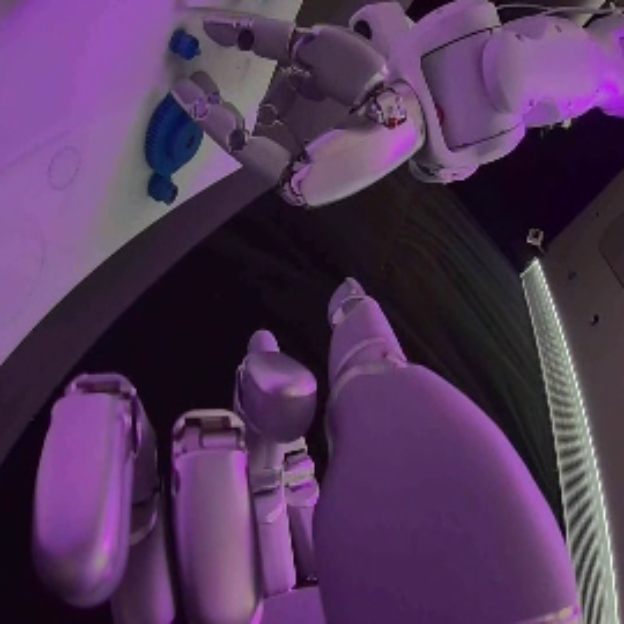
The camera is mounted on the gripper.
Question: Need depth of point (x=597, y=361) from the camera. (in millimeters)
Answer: It's roughly 1598 mm from the lens.

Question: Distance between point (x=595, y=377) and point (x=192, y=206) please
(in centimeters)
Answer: They're about 242.5 cm apart.

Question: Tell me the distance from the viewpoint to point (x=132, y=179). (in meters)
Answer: It's roughly 0.228 m from the lens.

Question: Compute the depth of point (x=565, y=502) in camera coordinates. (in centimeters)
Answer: Approximately 132.0 cm.

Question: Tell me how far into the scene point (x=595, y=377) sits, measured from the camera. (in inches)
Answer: About 61.5 in.

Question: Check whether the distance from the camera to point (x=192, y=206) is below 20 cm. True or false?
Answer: False

